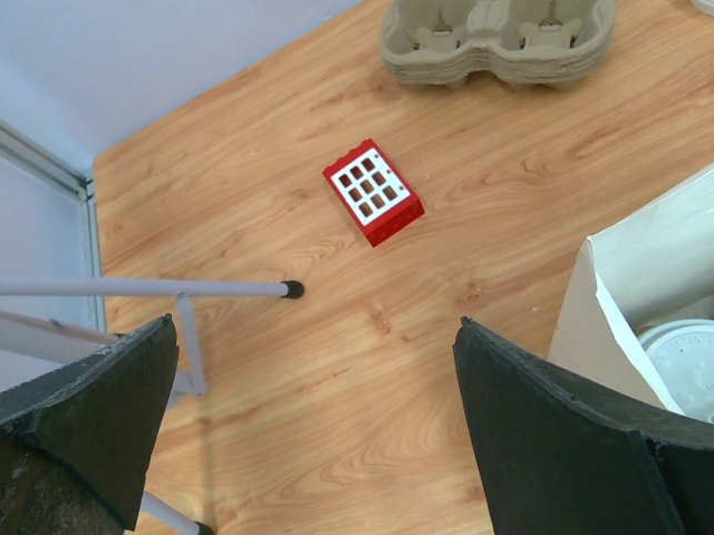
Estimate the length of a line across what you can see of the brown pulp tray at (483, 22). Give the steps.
True size ~ 20.9 cm
Edges: (379, 44), (609, 44)
Size in pixels = 609 - 379 = 230 px
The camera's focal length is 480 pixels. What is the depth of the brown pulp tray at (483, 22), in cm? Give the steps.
Depth = focal length * true size / size in pixels = 480 * 20.9 / 230 = 43.6 cm
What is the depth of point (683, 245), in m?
0.218
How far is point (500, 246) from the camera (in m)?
0.450
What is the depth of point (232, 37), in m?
0.633
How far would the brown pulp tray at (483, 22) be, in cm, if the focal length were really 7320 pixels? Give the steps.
Depth = focal length * true size / size in pixels = 7320 * 20.9 / 230 = 665.2 cm
